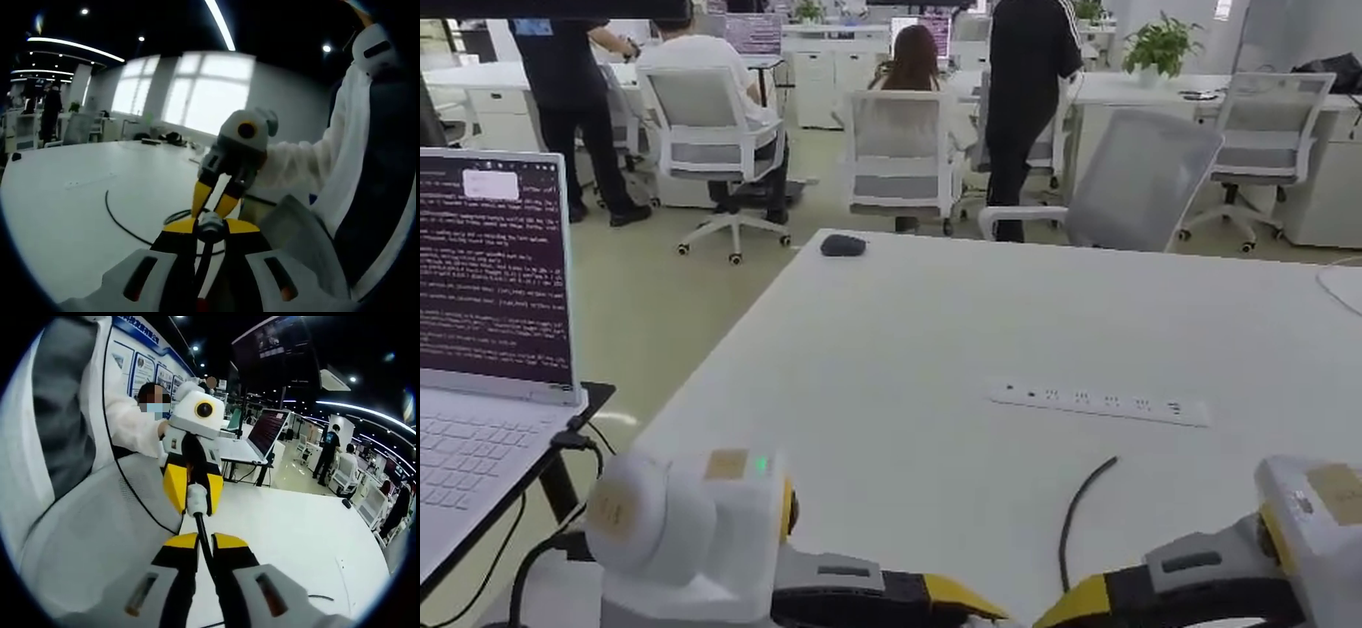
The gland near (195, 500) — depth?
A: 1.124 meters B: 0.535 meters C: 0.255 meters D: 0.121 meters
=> D
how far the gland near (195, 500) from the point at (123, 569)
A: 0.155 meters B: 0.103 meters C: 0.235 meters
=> C
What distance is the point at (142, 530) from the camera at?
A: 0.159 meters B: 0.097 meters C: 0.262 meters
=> C
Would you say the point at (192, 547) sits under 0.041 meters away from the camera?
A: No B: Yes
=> A
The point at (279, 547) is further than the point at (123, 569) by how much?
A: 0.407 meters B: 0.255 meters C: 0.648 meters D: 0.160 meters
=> D
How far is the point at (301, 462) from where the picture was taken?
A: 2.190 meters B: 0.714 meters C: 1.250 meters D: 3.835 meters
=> D
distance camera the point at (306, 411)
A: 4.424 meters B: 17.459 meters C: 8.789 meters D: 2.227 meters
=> A
